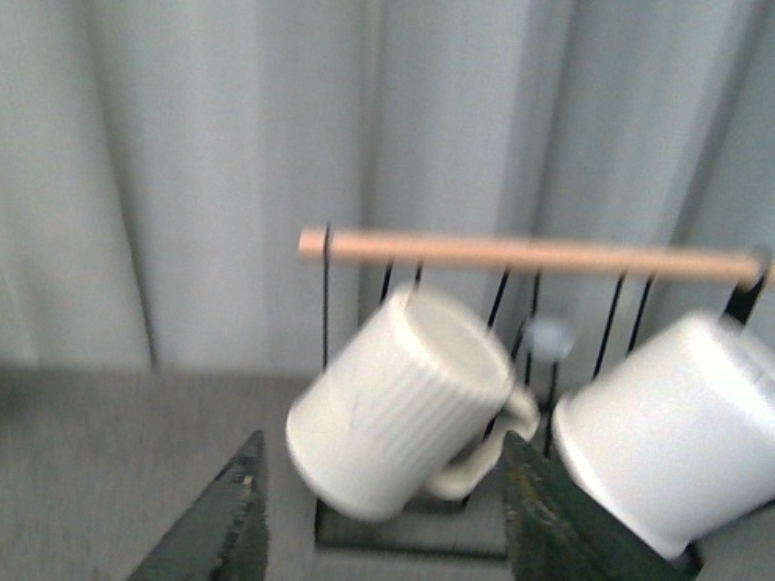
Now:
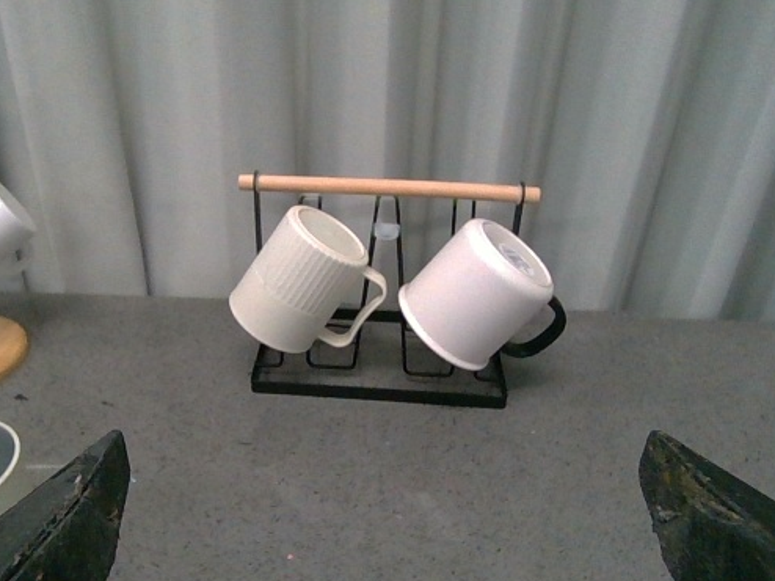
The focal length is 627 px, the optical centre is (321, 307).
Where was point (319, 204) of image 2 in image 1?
[418, 274]
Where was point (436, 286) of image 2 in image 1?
[631, 429]
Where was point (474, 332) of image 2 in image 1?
[689, 503]
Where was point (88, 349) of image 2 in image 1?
[70, 467]
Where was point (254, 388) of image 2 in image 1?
[319, 546]
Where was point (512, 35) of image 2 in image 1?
[716, 7]
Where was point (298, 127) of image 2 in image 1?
[369, 143]
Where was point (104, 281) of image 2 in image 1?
[91, 351]
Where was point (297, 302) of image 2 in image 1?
[404, 454]
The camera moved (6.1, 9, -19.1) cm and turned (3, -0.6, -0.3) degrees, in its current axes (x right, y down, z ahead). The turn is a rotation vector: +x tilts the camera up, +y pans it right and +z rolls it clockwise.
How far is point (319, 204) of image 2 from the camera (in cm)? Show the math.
In image 1: (418, 274)
Lens distortion: small
Corrected for the turn = (418, 274) rotated by (-3, 0.6, 0.3) degrees = (425, 307)
Shift in x = 425 − 319 = 106 px
Pixels from centre = 425 − 321 = 104 px
Depth = (focal length × move right − pixels from centre × move ahead) / shift = (627 × 6.1 − 104 × (-19.1)) / 106 = (3824.7 − (-1986.4)) / 106 = 5811.1 / 106 = 54.8 cm
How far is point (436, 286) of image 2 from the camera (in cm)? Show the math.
In image 1: (631, 429)
Lens distortion: small
Corrected for the turn = (631, 429) rotated by (-3, 0.6, 0.3) degrees = (642, 466)
Shift in x = 642 − 436 = 206 px
Pixels from centre = 642 − 321 = 321 px
Depth = (focal length × move right − pixels from centre × move ahead) / shift = (627 × 6.1 − 321 × (-19.1)) / 206 = (3824.7 − (-6131.1)) / 206 = 9955.8 / 206 = 48.3 cm
